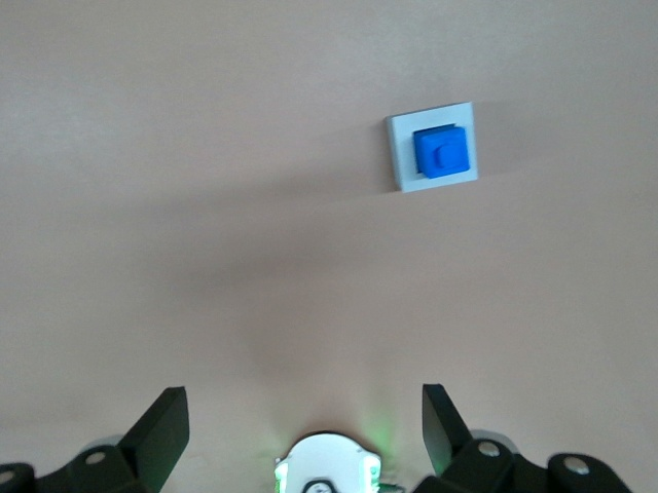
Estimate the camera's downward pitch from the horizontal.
roughly 72°
